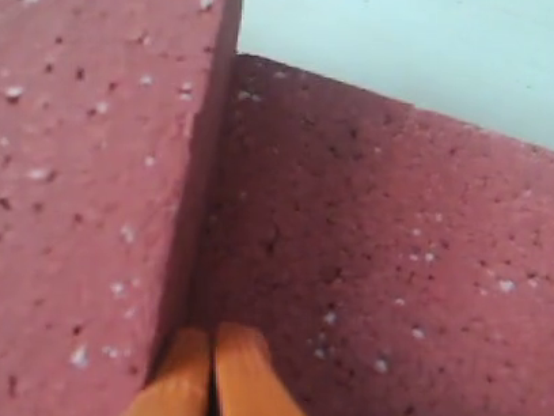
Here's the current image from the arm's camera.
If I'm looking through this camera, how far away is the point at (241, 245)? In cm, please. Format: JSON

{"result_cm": 14.2}

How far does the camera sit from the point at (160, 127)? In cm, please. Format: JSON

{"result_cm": 10.6}

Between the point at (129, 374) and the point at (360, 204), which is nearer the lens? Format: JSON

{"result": "point at (129, 374)"}

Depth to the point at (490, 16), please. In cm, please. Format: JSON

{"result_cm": 21.7}

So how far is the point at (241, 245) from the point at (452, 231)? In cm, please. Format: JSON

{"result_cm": 4.8}

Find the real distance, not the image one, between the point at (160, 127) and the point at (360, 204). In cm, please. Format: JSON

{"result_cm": 6.0}

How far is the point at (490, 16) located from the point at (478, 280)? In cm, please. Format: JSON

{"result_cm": 10.3}

